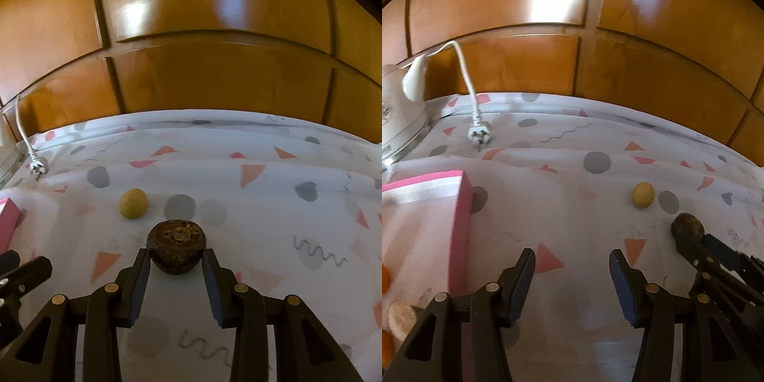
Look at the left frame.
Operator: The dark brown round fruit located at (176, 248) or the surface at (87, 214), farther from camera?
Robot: The surface at (87, 214).
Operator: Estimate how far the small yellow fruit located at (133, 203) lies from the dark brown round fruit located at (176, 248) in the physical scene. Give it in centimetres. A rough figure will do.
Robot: 6 cm.
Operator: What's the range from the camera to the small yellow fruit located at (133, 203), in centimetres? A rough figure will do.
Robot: 15 cm.
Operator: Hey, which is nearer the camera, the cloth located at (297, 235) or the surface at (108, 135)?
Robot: The cloth located at (297, 235).
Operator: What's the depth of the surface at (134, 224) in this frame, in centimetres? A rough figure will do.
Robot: 16 cm.
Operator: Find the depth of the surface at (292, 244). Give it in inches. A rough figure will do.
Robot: 5 in.
